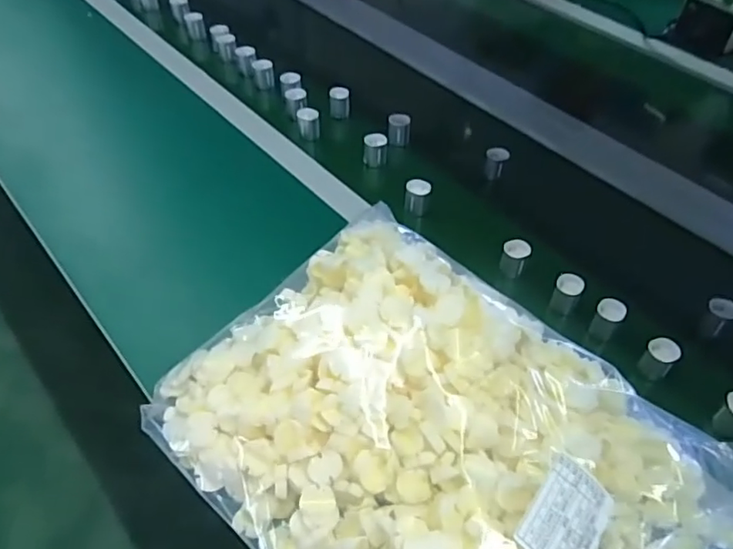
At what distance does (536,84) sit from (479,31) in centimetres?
19.5

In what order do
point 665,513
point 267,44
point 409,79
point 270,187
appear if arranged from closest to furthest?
point 665,513
point 270,187
point 409,79
point 267,44

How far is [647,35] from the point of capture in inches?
44.68

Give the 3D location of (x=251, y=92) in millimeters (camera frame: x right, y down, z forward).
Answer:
(-188, -300, 992)

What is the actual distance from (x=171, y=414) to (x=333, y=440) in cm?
14.7

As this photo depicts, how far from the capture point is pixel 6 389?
1.479m

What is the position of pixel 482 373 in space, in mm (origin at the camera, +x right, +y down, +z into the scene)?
(99, 85, 479)

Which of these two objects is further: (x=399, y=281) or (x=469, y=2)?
(x=469, y=2)

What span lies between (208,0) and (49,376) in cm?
174.1

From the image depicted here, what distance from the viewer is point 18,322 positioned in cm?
157.7

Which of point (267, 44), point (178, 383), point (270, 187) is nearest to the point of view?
point (178, 383)

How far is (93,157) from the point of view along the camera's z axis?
3.004ft

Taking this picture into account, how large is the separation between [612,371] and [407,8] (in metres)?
1.309

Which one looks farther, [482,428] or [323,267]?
[323,267]

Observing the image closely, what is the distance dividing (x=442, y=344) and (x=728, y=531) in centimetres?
27.1

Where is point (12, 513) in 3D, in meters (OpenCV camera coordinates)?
(-0.743, 0.509, 1.224)

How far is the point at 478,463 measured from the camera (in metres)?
0.427

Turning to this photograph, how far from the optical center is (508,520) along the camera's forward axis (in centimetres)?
40.6

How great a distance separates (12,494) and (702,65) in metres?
1.649

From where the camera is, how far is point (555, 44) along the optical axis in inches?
53.37

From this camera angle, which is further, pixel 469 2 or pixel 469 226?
pixel 469 2

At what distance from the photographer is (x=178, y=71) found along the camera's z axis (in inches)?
38.66

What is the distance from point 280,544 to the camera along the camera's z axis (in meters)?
0.421
